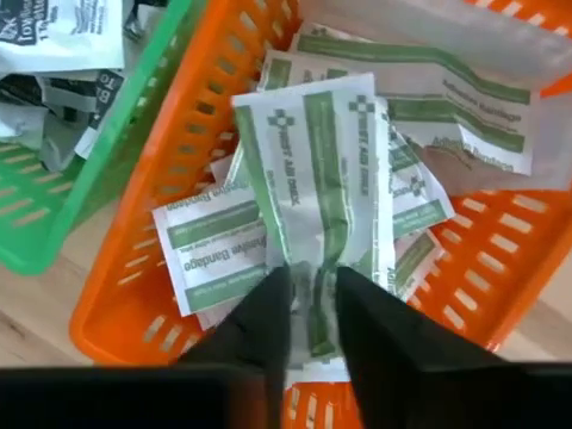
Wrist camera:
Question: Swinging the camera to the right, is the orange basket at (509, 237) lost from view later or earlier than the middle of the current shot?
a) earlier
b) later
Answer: b) later

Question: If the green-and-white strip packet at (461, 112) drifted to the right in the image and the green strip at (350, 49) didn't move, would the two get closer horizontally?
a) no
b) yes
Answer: a) no

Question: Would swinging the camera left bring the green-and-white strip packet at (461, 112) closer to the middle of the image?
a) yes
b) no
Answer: b) no

